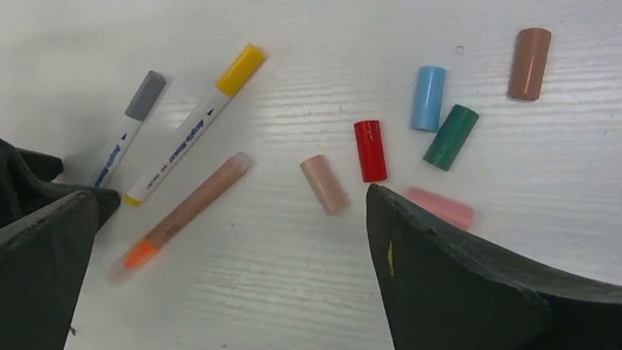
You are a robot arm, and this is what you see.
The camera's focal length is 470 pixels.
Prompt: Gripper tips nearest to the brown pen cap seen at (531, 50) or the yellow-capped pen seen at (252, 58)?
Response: The yellow-capped pen.

